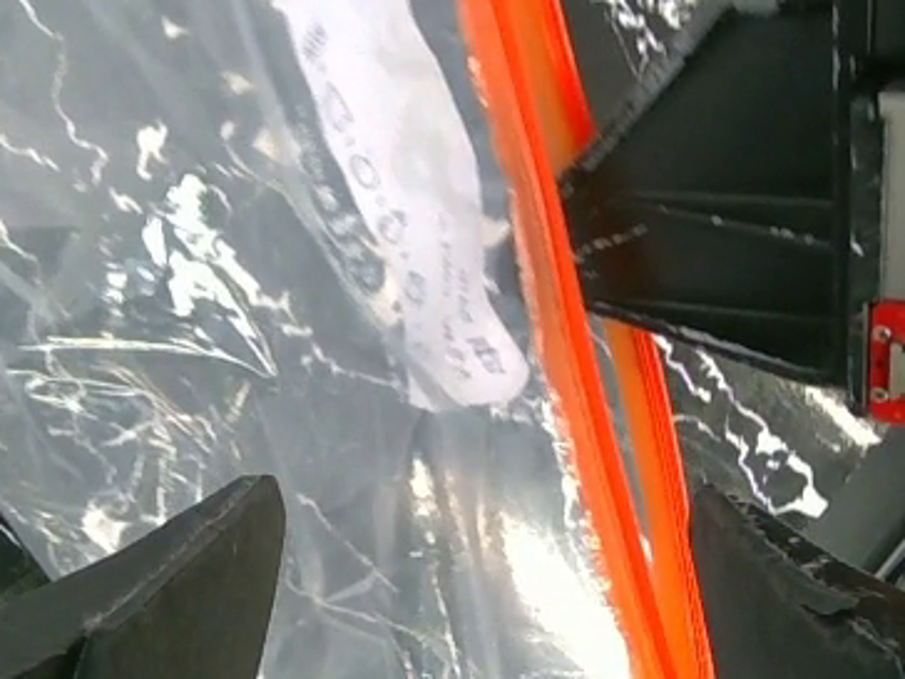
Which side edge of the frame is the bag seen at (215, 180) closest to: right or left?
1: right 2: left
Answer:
2
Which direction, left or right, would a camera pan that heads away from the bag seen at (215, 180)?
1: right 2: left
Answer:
1
